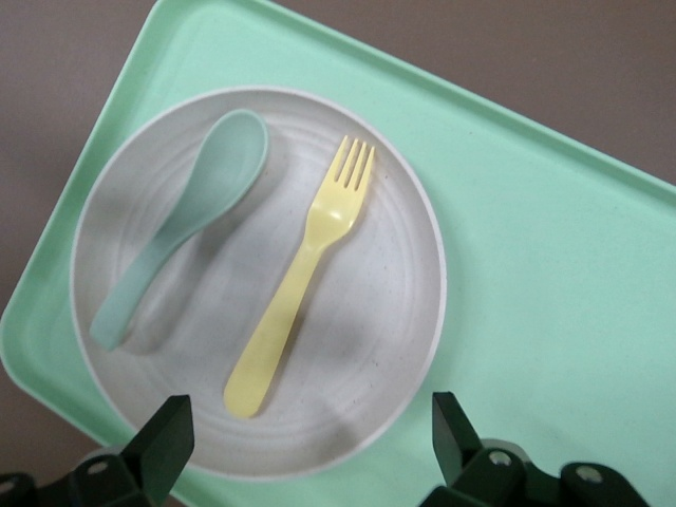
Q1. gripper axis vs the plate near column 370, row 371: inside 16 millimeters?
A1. Nope.

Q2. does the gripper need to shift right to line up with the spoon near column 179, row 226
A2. Nope.

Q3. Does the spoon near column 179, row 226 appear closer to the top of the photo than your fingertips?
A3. Yep.

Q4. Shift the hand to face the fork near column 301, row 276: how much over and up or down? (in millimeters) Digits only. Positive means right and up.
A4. -9, +43

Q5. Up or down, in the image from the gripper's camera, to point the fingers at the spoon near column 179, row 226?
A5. up

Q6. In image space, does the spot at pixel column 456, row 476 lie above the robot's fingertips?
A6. Nope.

